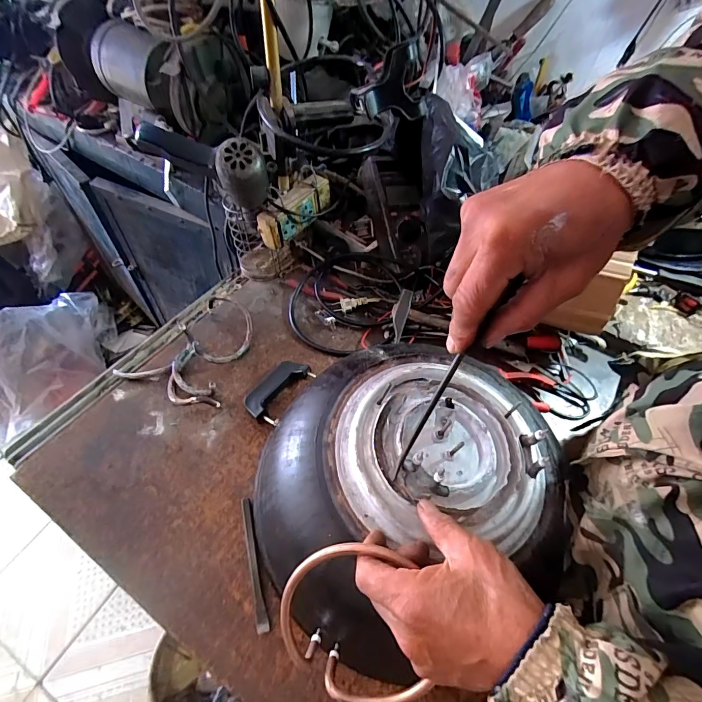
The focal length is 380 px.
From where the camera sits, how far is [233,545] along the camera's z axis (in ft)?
1.385

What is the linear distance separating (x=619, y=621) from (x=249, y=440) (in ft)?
1.330

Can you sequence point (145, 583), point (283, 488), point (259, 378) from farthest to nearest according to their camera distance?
point (259, 378), point (145, 583), point (283, 488)

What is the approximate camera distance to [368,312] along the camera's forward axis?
2.055 ft

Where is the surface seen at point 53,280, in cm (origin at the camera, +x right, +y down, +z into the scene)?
(-107.5, -25.4, 138.4)

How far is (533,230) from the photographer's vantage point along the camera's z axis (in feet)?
0.653

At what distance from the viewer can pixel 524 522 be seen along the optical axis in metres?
0.336

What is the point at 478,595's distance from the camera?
240 millimetres

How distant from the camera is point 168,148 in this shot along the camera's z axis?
0.454m

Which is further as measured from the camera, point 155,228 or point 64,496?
point 155,228

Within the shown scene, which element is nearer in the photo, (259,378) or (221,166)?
(221,166)

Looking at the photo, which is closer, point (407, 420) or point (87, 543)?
point (407, 420)

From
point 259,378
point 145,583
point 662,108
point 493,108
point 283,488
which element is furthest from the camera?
point 493,108

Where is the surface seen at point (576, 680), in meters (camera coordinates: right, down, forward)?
(0.118, 0.173, 0.202)

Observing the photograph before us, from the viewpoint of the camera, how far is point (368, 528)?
32.2cm

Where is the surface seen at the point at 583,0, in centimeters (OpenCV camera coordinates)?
(47.6, -71.7, 78.3)

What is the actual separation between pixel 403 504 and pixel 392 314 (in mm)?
329

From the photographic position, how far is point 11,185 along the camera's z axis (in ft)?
4.023

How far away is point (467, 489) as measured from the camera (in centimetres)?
33.6

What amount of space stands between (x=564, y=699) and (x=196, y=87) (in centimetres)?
87.1

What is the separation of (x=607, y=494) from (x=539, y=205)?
0.275m

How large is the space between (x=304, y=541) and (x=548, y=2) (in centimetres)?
114.5

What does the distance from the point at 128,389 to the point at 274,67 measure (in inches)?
18.10
